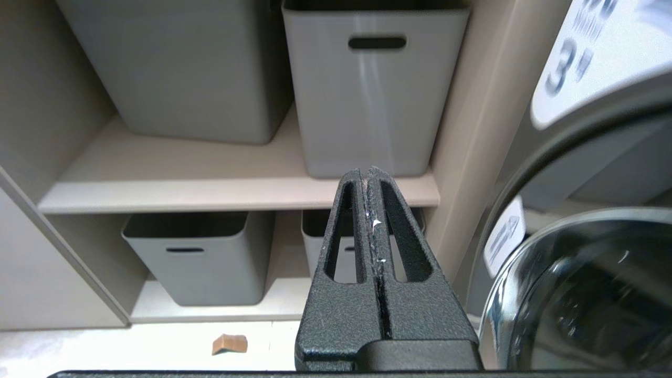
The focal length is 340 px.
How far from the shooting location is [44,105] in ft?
2.011

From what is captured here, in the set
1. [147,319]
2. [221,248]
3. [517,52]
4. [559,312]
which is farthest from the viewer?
[147,319]

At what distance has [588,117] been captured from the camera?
9.72 inches

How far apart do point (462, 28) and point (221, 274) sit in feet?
2.233

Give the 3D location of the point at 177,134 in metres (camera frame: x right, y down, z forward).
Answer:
(-0.347, -0.118, 0.728)

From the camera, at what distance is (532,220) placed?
12.43 inches

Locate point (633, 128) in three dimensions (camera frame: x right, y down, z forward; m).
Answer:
(0.189, -0.039, 0.217)

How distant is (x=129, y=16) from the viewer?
0.553 metres

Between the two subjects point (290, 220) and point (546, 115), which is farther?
point (290, 220)

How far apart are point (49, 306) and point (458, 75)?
39.49 inches

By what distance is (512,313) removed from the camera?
1.174 feet

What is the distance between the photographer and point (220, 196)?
61.1 centimetres

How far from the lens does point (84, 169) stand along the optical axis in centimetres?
66.5

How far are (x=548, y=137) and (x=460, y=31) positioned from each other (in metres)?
0.220

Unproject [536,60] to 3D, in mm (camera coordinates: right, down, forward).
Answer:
(211, -137, 361)

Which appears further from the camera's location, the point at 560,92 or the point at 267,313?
the point at 267,313

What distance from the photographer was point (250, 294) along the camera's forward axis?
0.849 meters

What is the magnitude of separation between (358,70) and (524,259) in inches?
12.59

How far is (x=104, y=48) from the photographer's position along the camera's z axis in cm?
60.3

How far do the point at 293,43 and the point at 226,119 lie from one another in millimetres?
286

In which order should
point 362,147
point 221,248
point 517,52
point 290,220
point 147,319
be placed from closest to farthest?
point 517,52 < point 362,147 < point 221,248 < point 147,319 < point 290,220

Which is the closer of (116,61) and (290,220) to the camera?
(116,61)

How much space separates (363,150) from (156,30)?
403mm
